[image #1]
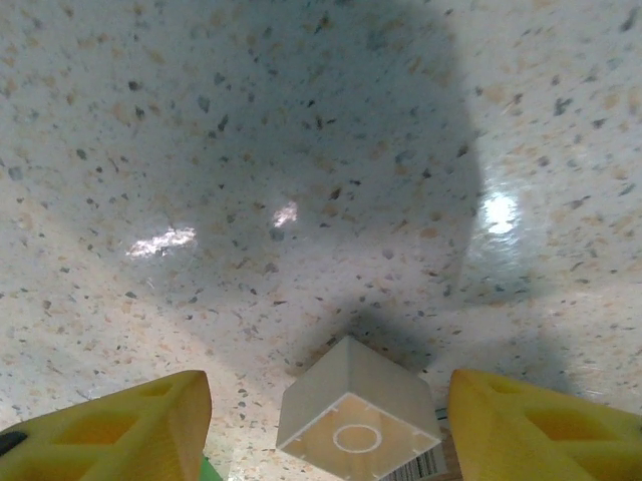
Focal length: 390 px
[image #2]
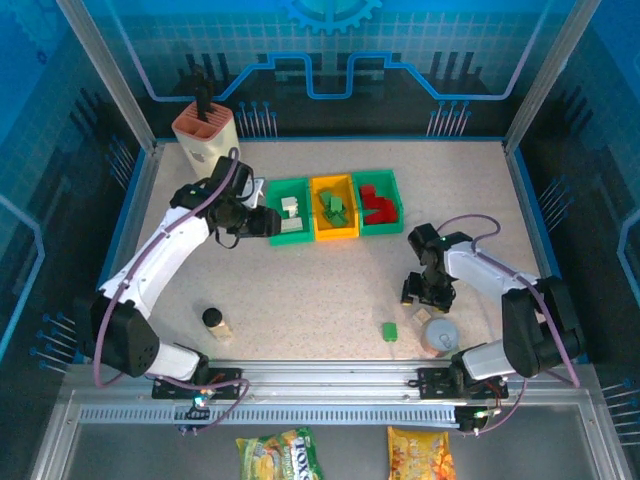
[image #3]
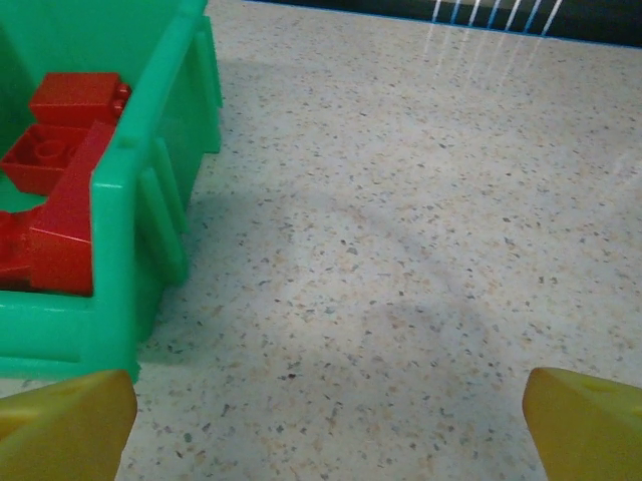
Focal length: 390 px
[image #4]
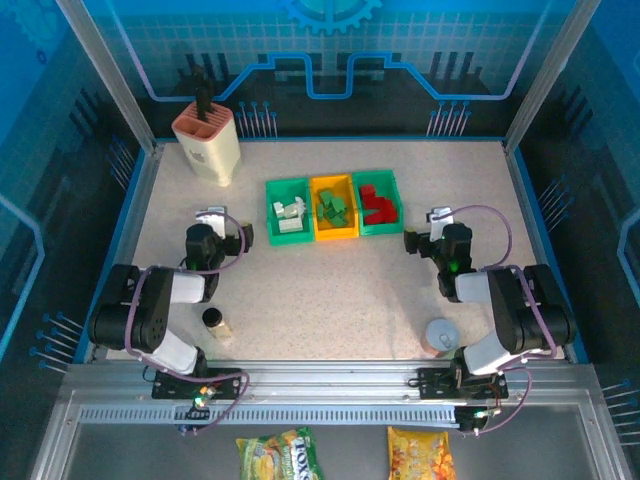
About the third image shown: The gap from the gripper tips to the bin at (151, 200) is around 8.3 cm.
